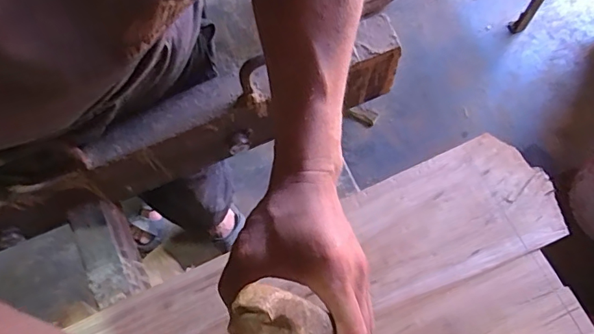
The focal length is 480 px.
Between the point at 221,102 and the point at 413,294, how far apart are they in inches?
12.53

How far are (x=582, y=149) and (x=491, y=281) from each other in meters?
0.88

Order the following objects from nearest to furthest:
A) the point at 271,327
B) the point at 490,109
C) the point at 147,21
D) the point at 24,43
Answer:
the point at 24,43 < the point at 147,21 < the point at 271,327 < the point at 490,109

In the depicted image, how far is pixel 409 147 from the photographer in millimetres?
1382

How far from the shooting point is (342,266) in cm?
31.1

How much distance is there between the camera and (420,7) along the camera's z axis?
1500mm

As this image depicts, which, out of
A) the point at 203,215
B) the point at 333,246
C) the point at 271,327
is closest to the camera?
the point at 271,327

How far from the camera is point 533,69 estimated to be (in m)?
1.47

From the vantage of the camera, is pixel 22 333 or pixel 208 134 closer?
pixel 22 333

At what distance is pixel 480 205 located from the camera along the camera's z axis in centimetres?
56.4

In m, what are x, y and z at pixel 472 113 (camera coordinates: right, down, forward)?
(0.502, -0.147, 1.364)

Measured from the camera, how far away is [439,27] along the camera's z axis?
4.909 feet

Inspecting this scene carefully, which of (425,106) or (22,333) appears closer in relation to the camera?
(22,333)

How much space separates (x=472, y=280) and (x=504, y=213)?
9.1 cm

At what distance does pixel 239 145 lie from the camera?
63.8 centimetres

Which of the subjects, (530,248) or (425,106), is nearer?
(530,248)

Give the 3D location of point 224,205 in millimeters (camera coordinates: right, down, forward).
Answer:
(-143, 80, 949)

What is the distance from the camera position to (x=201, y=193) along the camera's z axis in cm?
80.5

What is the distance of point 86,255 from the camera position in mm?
615

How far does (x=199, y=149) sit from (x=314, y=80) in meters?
0.32

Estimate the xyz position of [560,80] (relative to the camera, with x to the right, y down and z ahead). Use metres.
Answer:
(0.801, -0.255, 1.457)

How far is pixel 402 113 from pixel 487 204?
2.896 ft

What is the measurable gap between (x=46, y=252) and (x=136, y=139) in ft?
2.83
